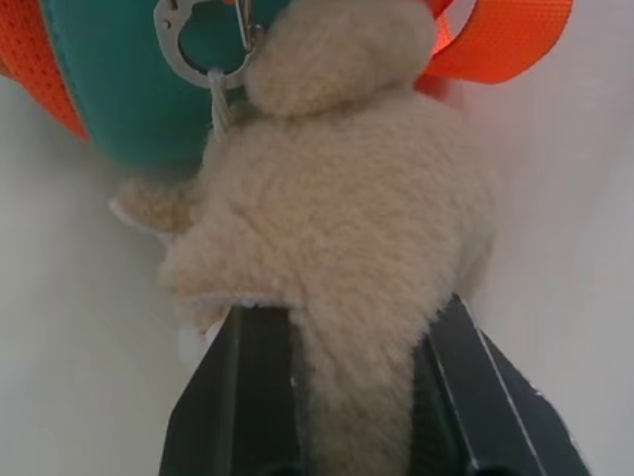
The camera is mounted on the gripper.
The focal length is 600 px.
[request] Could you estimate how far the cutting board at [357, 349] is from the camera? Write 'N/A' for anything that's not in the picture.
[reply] N/A
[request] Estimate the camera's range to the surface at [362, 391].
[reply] 0.067 m, roughly.
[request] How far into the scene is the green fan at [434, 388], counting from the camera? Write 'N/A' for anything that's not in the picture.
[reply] N/A
